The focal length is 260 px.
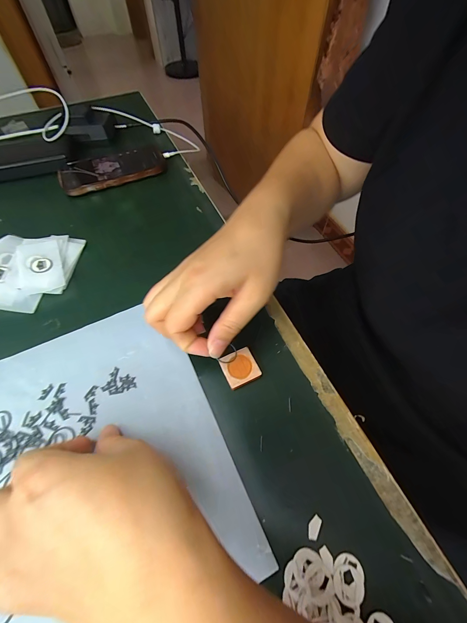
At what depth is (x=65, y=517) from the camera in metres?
0.116

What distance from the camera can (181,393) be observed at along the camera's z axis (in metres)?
0.224

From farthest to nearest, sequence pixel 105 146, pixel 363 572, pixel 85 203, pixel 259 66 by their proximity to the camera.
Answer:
pixel 259 66, pixel 105 146, pixel 85 203, pixel 363 572

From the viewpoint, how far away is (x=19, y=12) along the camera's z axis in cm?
93.6

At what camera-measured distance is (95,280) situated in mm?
306

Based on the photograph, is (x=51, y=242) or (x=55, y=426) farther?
(x=51, y=242)

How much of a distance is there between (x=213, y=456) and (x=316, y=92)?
1014 millimetres

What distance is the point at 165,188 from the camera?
14.96 inches

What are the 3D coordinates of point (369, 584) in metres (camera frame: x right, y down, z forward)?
(0.083, 0.168, 0.161)

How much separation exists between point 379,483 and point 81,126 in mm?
594

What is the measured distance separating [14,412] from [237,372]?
0.621 feet

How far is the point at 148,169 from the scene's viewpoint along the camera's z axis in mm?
383

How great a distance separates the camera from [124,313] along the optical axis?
269 mm

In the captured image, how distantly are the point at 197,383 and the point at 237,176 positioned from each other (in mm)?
1092

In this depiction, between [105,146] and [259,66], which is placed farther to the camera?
[259,66]

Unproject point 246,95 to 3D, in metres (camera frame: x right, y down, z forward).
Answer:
(0.051, -0.851, 1.032)

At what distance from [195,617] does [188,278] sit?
0.539 ft

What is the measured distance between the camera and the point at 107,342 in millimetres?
250

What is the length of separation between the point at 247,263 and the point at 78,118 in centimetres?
43.7

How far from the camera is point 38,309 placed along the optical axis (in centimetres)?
27.3

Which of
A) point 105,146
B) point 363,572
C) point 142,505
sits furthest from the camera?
point 105,146

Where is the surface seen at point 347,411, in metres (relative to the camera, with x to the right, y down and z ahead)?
(0.094, 0.082, 0.215)

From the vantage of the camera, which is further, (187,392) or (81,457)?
(187,392)
